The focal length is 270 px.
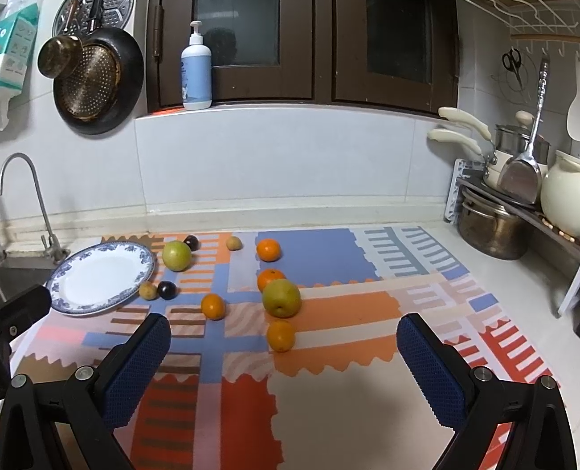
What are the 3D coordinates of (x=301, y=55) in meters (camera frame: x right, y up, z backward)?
(0.026, 0.378, -0.489)

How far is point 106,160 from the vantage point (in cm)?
46.5

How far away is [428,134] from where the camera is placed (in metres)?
0.526

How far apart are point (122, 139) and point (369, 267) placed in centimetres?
53.0

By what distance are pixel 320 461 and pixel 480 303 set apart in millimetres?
329

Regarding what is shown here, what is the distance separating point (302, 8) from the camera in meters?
0.436

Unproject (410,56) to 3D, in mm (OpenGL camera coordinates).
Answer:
(292, 427, -512)

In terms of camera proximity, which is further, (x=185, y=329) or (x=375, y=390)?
(x=185, y=329)

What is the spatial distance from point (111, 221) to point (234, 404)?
0.487 meters

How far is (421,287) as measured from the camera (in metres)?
0.391

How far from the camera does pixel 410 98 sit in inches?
21.86

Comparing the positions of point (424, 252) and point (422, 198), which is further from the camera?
point (422, 198)

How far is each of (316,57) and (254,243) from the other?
16.17 inches

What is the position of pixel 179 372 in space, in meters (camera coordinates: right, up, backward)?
(-0.118, -0.149, -0.252)

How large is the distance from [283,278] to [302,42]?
1.569 feet

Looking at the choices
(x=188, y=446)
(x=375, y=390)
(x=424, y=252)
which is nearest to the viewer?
(x=188, y=446)

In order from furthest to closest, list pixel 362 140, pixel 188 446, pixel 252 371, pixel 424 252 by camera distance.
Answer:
pixel 362 140
pixel 424 252
pixel 252 371
pixel 188 446

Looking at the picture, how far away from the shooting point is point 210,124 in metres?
0.473

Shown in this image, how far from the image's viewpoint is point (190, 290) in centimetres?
38.1

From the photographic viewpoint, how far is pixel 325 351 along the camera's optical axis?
0.290 m

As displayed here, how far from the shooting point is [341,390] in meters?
0.244

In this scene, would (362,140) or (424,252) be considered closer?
(424,252)

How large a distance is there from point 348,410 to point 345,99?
0.572 metres
